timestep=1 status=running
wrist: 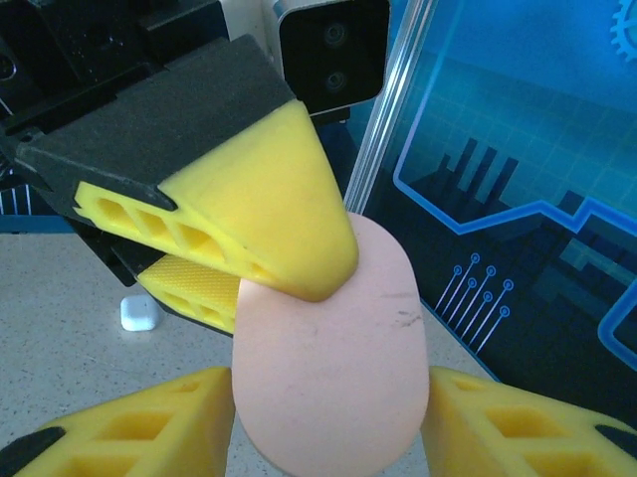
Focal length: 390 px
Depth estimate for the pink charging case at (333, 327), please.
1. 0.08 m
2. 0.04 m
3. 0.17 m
1

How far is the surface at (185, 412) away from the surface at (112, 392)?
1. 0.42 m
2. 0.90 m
1

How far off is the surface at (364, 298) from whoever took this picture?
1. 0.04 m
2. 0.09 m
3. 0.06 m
2

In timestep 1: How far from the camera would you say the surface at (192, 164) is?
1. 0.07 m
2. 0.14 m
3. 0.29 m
1

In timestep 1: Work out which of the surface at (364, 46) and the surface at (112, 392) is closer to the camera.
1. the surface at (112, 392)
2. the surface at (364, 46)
2

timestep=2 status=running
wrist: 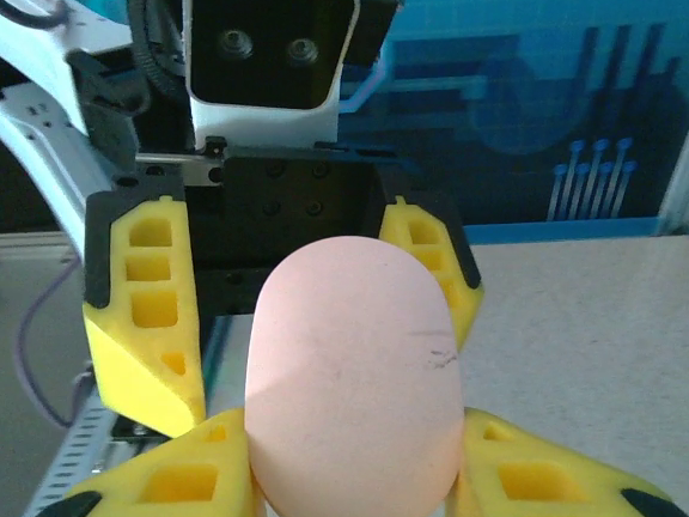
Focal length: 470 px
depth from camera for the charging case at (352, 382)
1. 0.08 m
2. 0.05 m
1

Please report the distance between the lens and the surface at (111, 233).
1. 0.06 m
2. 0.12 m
2

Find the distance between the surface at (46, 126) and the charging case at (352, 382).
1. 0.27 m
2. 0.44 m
2

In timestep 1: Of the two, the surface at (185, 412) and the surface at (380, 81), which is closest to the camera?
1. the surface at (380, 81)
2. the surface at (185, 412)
2

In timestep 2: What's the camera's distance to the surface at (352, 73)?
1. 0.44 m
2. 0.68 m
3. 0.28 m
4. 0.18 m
2

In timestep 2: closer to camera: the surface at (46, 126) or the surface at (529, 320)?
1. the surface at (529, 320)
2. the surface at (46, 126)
2

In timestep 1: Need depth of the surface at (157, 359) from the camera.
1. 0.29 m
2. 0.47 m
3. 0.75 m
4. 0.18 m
2

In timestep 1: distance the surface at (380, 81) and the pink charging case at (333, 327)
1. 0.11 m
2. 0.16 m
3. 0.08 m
1

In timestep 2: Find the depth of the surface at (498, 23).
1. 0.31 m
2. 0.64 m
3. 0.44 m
2

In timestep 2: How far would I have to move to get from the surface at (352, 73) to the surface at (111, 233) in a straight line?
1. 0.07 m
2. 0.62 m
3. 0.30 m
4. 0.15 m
2

